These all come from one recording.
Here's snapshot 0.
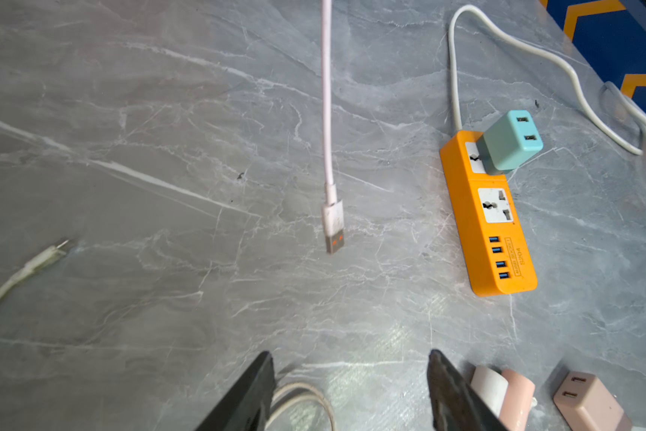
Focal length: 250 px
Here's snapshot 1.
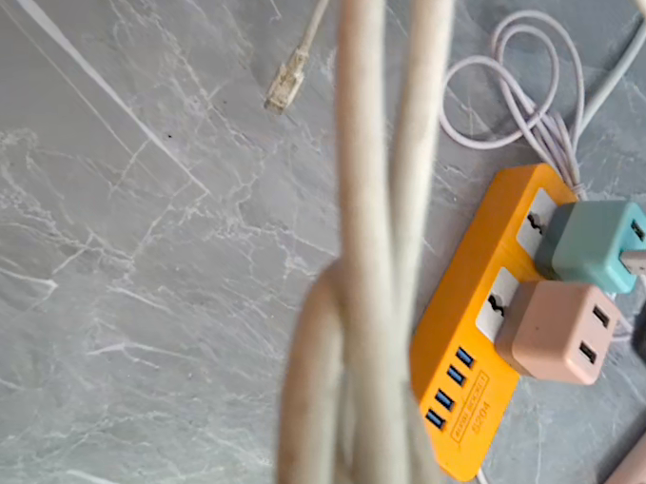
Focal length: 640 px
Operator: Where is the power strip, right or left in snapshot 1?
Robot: right
